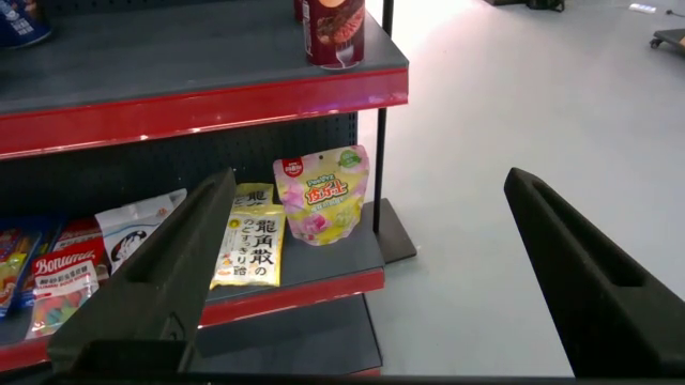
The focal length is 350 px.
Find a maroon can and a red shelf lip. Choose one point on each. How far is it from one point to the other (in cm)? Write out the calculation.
Maroon can: pixel (332, 26), depth ≈ 34.1 cm
Red shelf lip: pixel (39, 133), depth ≈ 33.7 cm
Offset across the image ≈ 30.0 cm
Depth offset = 34.1 − 33.7 = 0.4 cm
Straight-line distance = √(offset across the image² + depth offset²) = √(30.0² + 0.4²) = 30.0 cm
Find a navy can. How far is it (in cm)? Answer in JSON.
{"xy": [25, 26], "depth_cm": 43.4}
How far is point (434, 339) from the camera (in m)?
1.09
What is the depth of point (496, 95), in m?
2.03
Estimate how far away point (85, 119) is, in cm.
33.9
